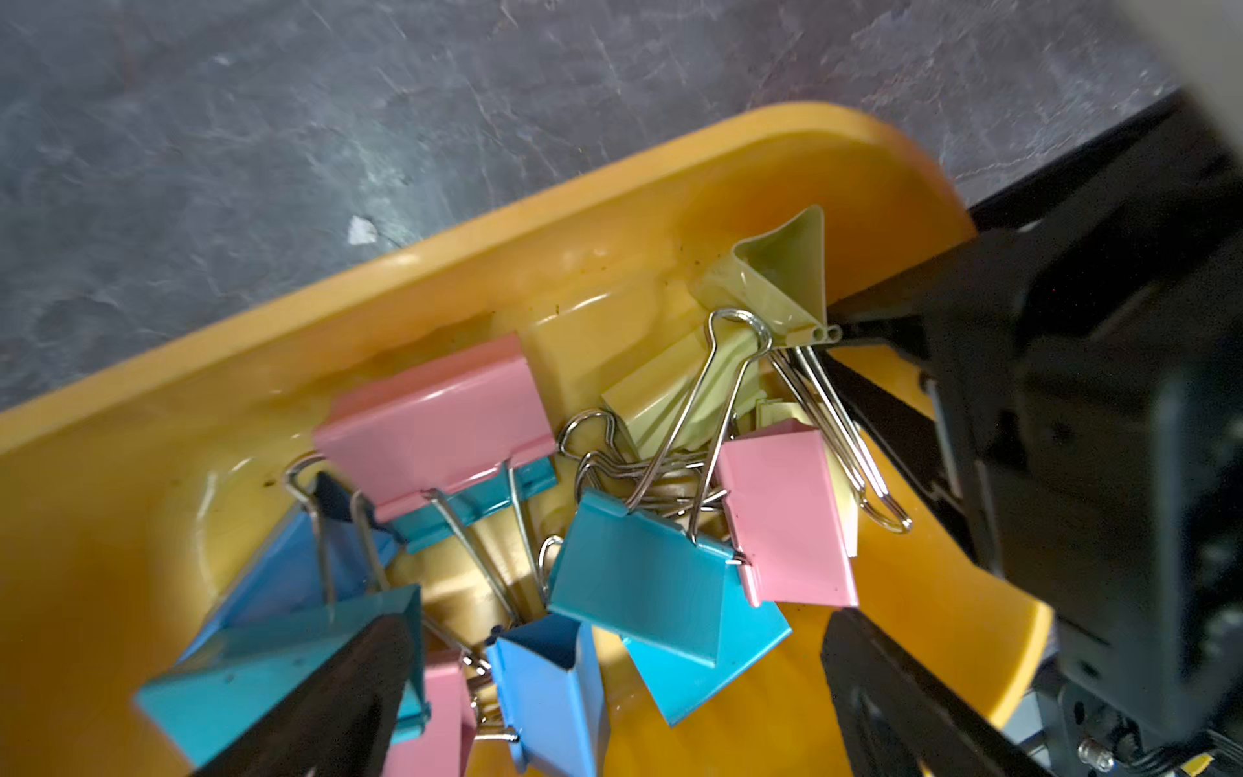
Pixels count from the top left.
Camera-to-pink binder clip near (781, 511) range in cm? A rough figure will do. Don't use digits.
Thirteen centimetres.
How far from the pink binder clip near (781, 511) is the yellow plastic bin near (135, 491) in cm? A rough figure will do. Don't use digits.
Eighteen centimetres.
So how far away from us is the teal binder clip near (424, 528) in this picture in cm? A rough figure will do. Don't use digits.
Thirteen centimetres.
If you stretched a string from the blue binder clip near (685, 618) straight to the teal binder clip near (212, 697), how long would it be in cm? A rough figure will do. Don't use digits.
Eleven centimetres.
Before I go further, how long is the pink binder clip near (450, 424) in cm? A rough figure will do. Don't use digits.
Five centimetres.
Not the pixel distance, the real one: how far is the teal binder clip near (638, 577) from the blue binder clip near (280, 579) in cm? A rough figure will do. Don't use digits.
Ten centimetres.
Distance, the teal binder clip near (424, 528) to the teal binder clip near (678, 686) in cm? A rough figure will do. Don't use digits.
Nine centimetres.
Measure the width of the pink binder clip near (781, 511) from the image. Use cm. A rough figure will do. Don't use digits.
Three centimetres.
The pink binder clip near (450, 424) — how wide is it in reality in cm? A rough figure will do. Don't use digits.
Three centimetres.
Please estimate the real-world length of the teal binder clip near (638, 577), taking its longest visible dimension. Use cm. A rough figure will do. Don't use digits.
Five centimetres.
